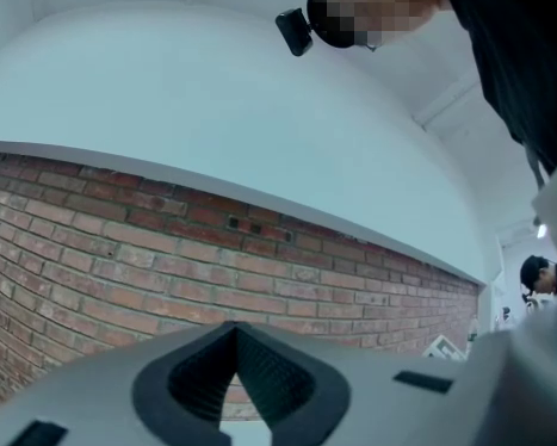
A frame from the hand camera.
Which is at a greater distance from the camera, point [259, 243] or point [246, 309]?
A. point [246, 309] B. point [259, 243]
B
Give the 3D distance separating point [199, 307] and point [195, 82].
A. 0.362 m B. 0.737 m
B
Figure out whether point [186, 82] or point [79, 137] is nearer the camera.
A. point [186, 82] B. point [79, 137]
B
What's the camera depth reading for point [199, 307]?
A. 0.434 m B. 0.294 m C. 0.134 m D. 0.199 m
A
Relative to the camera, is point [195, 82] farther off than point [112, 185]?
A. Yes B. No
A
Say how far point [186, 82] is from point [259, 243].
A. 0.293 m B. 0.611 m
B
